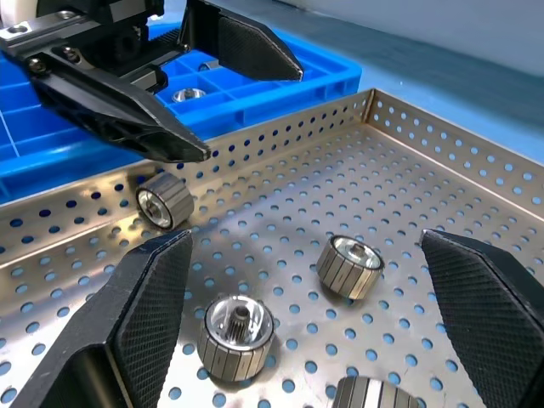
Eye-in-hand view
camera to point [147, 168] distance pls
22.8 centimeters
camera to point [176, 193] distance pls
21.8 centimeters
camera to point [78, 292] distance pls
19.0 centimeters
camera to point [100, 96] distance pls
12.7 centimeters
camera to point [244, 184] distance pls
27.1 centimeters
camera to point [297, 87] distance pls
28.8 centimeters
